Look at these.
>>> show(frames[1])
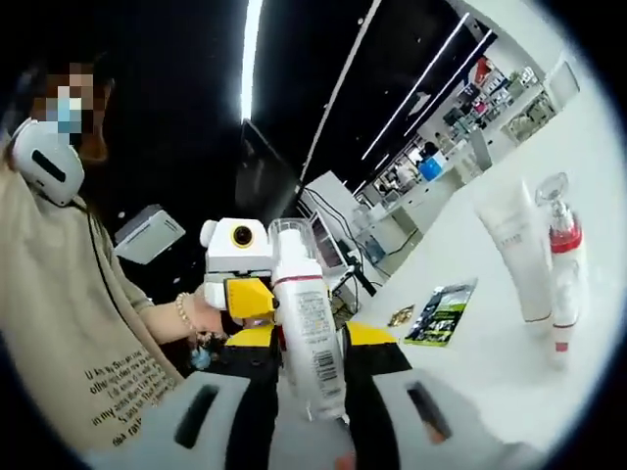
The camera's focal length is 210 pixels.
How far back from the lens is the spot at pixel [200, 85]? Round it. 4 feet
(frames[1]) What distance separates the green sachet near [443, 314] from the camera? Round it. 1 foot
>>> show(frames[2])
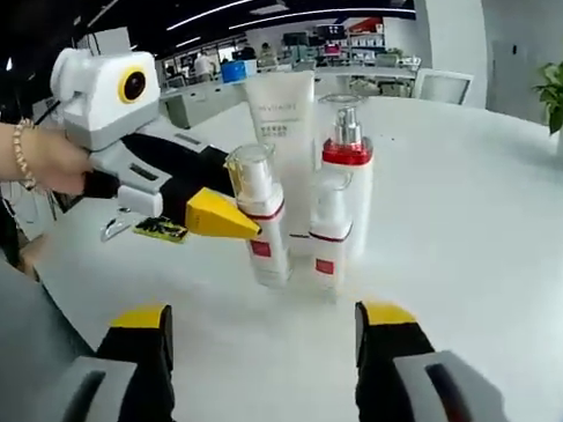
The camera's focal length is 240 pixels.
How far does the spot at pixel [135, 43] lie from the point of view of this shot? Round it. 12 feet
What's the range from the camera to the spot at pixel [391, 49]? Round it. 12 feet
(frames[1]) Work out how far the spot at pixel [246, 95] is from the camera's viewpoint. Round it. 5 feet
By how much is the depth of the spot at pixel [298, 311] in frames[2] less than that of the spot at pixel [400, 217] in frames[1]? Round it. 11 feet
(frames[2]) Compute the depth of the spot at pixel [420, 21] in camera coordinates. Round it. 6 feet
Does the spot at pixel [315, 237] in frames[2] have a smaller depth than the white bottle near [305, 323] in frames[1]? nope
